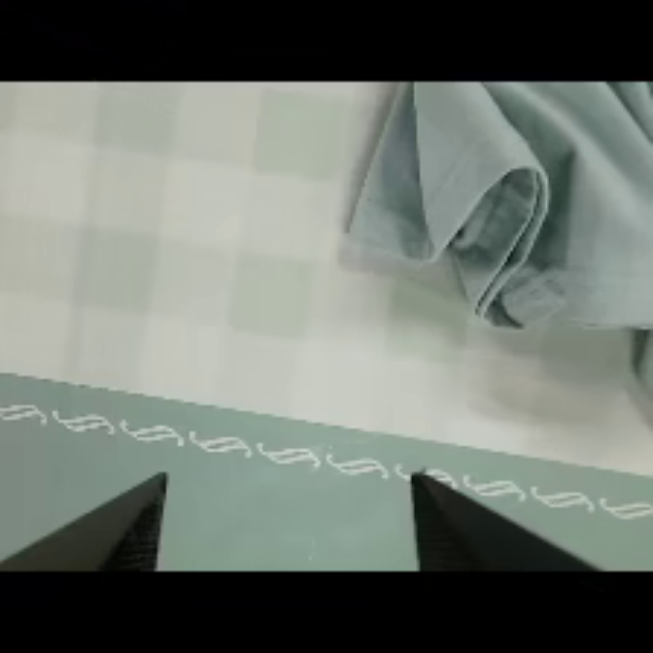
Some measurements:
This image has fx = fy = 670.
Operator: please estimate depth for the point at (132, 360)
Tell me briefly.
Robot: About 13.6in from the camera.
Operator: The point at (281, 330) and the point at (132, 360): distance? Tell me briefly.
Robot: Estimated: 3.1in.
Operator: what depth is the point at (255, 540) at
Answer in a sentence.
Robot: The depth is 13.8in.
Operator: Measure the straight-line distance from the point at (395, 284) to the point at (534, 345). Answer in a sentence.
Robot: My estimate is 3.1in.
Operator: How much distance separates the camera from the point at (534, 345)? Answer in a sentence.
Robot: I'd say 13.5in.
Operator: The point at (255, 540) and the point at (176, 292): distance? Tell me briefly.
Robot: Close to 5.3in.
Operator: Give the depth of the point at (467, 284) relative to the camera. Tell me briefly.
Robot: Around 13.4in.
